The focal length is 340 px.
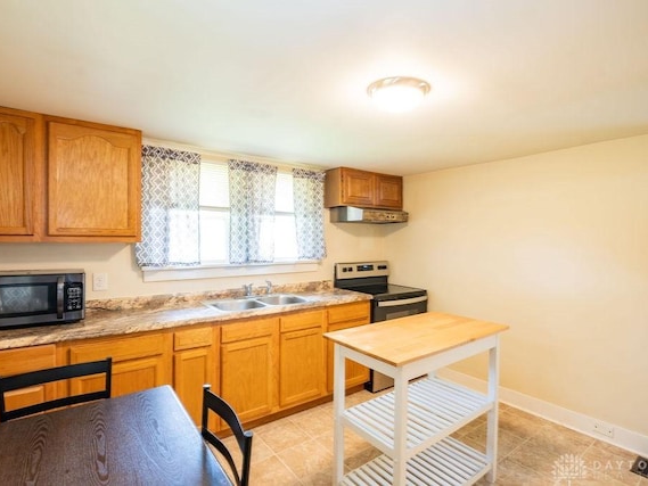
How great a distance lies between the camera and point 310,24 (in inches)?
47.1

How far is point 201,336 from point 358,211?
6.34 feet

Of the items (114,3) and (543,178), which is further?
(543,178)

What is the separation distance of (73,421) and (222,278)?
1.86 m

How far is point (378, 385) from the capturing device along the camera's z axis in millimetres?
3339

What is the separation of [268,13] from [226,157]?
2.01m

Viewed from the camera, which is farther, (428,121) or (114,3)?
(428,121)

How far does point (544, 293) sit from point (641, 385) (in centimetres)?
83

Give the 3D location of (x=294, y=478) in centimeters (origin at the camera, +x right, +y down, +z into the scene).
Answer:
(-18, 145, 207)

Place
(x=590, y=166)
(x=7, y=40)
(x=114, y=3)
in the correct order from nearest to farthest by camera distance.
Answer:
(x=114, y=3) < (x=7, y=40) < (x=590, y=166)

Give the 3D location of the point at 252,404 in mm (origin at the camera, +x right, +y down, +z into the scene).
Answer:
(-556, 1249, 2593)

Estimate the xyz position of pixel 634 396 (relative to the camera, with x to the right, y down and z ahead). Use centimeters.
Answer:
(221, 109, 241)

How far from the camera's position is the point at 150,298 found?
267cm

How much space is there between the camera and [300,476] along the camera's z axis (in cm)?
209

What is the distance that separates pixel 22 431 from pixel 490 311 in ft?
11.0

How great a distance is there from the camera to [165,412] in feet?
4.26

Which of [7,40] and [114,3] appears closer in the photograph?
[114,3]

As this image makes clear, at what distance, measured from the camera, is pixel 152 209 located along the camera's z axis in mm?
2621

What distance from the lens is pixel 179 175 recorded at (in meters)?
2.75

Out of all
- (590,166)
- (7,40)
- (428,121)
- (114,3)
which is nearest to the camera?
(114,3)

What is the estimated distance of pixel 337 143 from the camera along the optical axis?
2683 mm

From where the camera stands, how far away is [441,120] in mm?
2138

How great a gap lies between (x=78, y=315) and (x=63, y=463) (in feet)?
4.36
